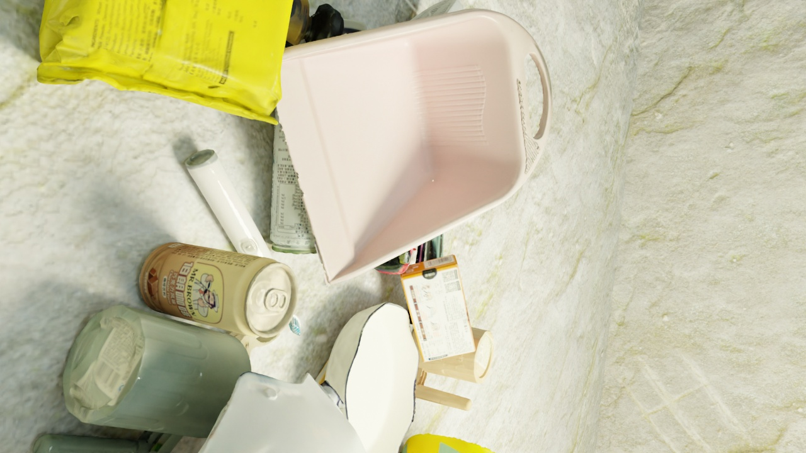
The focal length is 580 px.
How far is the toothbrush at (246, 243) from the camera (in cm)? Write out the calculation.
Edges: (193, 152), (300, 330)
Real size across the view ≈ 19.3 cm
Size in the image = √((300 - 193)² + (330 - 152)²) = 208 px
Depth = focal length · real size / size in the image = 580 · 19.3 / 208 = 53.8 cm
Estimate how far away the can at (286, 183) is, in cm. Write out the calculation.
Edges: (275, 125), (300, 253)
Real size across the view ≈ 12.7 cm
Size in the image = √((300 - 275)² + (253 - 125)²) = 130 px
Depth = focal length · real size / size in the image = 580 · 12.7 / 130 = 56.7 cm
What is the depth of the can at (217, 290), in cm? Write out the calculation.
Edges: (140, 272), (295, 304)
Real size across the view ≈ 12.0 cm
Size in the image = √((295 - 140)² + (304 - 272)²) = 158 px
Depth = focal length · real size / size in the image = 580 · 12.0 / 158 = 44.1 cm
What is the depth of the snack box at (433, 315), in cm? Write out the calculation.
Edges: (427, 260), (450, 357)
Real size across the view ≈ 13.2 cm
Size in the image = √((450 - 427)² + (357 - 260)²) = 100 px
Depth = focal length · real size / size in the image = 580 · 13.2 / 100 = 76.6 cm
